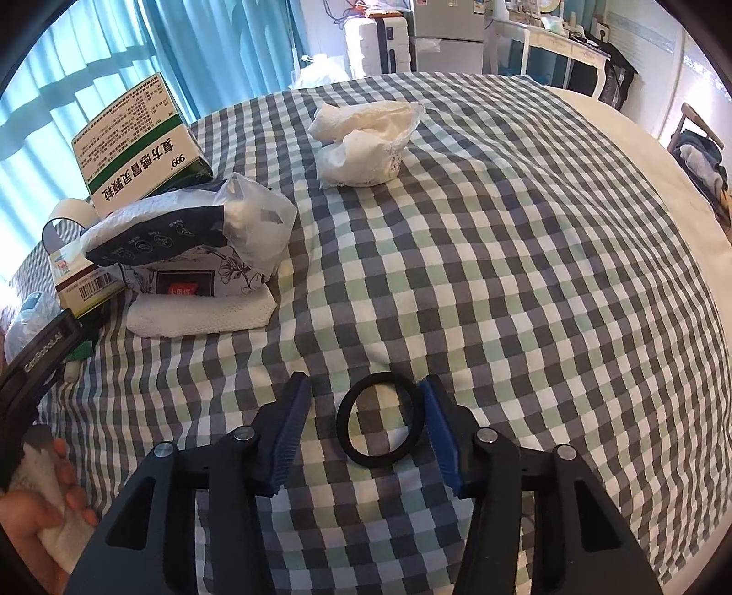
Tell me how far into the scene the spot at (158, 128) sits, measured from the camera. 11.6 centimetres
Kindly provide the distance between the spot at (158, 128) and the spot at (240, 113). 17.1 centimetres
Under 10 centimetres from the camera, the spot at (304, 95)? (Y/N) N
How distant is the spot at (344, 283) from the spot at (472, 404)? 8.3 centimetres
I want to know how far the spot at (240, 113) is from the camera. 24.6 centimetres
what is distance of the spot at (437, 98) to the camera 22.3 centimetres
Depth of the spot at (344, 283) from the viewer? 13.9 centimetres
